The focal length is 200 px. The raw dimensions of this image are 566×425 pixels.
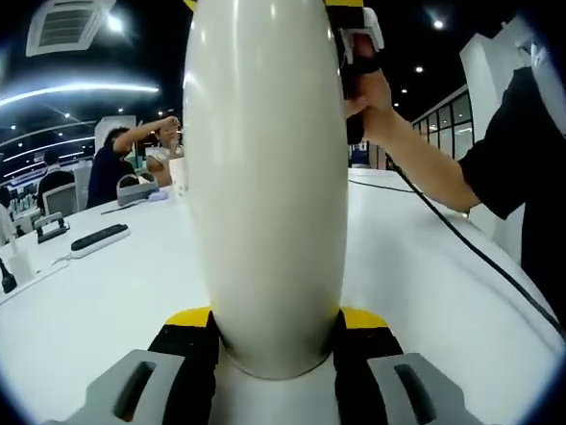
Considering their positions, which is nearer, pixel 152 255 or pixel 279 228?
pixel 279 228

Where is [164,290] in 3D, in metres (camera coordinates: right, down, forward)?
(-0.106, 0.070, 0.151)

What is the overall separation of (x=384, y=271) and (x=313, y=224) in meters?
0.142

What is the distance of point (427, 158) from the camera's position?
22.0cm

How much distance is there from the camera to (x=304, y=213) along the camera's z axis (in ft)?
0.209

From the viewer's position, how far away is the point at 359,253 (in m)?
0.208

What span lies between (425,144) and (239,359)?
1.000 feet

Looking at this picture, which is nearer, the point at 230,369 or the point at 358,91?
the point at 230,369

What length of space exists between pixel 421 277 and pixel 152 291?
24.5 cm

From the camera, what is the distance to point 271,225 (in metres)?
0.062

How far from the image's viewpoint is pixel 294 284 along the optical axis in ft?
0.222

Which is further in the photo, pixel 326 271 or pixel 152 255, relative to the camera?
pixel 152 255

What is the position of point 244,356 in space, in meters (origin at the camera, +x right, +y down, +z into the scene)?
(-0.019, 0.069, 0.080)

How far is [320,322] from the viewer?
0.079 m

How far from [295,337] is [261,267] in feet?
0.121

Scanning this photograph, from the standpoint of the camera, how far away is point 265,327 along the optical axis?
0.233 ft

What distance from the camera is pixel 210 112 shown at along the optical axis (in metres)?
0.057
